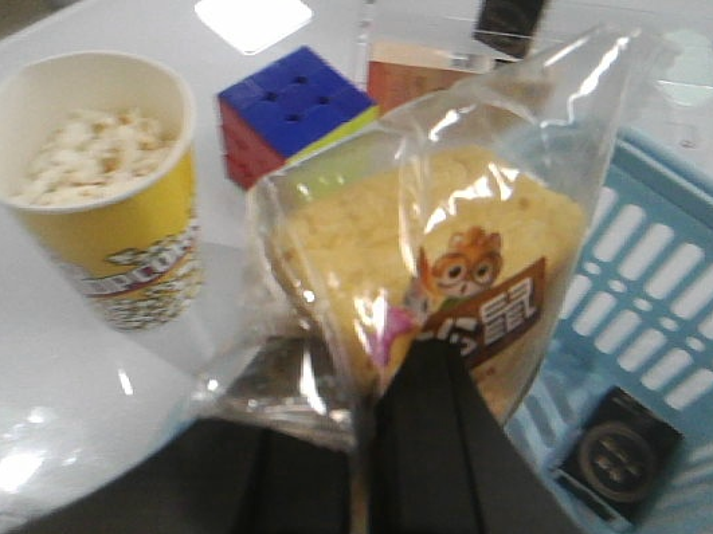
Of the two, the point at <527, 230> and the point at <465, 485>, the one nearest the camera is the point at <465, 485>.
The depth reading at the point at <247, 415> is 92 mm.
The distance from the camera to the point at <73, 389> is 468 mm.
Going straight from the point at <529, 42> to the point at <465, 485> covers 504 mm.
